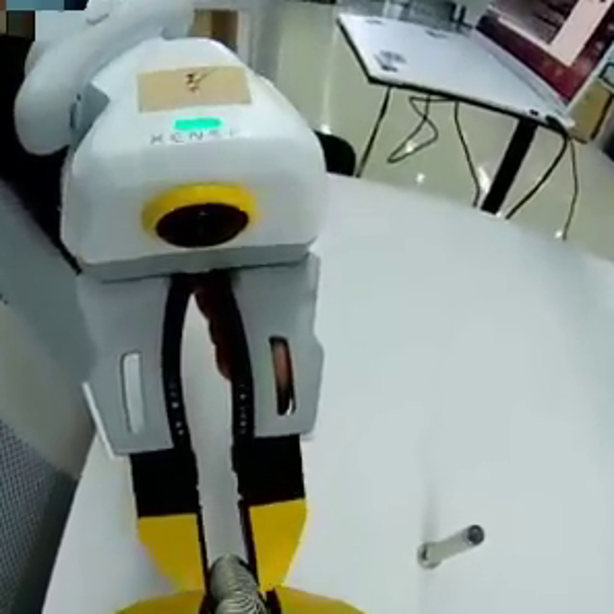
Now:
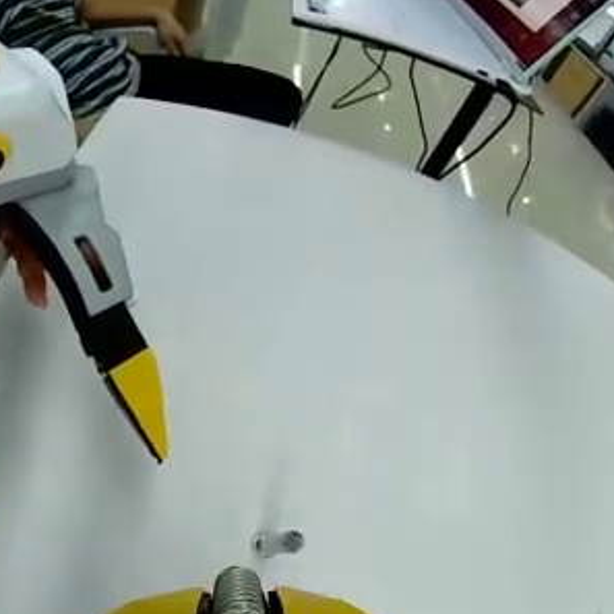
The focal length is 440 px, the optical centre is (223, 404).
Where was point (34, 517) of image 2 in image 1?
hidden
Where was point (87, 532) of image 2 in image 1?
hidden
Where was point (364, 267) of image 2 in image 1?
[475, 303]
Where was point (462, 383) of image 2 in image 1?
[569, 400]
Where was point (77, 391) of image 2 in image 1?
hidden
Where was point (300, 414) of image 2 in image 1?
[446, 435]
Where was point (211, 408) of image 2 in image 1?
[370, 433]
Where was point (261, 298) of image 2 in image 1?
[396, 334]
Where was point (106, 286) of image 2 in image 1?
moved
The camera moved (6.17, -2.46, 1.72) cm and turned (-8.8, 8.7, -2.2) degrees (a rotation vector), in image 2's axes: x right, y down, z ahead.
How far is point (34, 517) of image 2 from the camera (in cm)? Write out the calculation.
Match in image 1: hidden, so can't triangulate
Estimated depth ≈ 23.7 cm
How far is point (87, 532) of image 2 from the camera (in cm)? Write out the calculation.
Match in image 1: hidden, so can't triangulate
Estimated depth ≈ 23.9 cm
